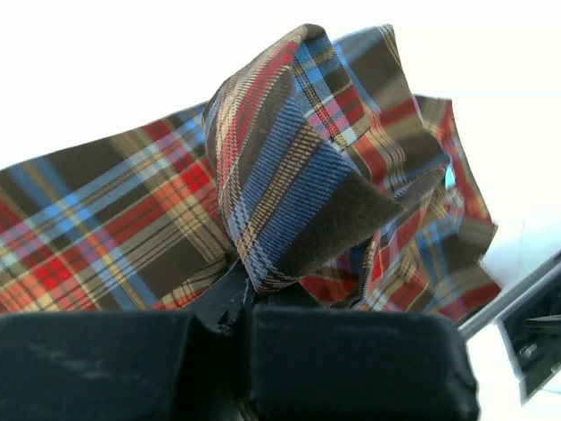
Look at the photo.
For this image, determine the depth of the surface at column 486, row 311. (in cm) I'd estimate 39.2 centimeters.
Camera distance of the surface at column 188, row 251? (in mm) Estimated at 261 millimeters.
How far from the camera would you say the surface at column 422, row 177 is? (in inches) Approximately 13.2 inches.
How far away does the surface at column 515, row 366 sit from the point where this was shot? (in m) Estimated at 0.398 meters.
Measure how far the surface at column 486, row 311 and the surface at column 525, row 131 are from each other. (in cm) 23.6 centimeters or so.
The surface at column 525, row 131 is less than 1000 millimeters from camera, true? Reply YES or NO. YES
